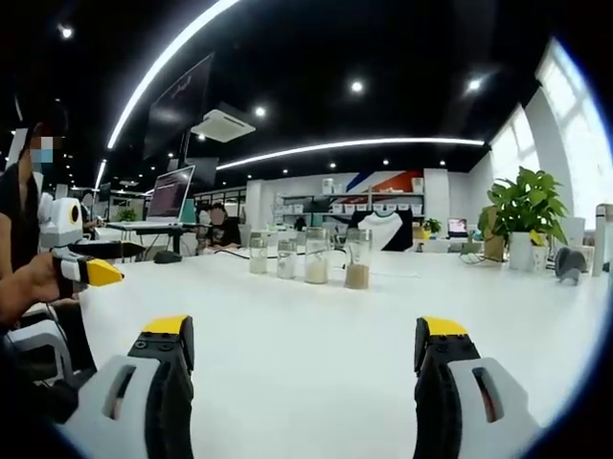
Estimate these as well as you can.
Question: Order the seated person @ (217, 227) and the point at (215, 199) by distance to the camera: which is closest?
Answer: the seated person @ (217, 227)

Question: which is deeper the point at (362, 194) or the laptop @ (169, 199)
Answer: the point at (362, 194)

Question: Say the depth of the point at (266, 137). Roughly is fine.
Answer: 4.0 metres

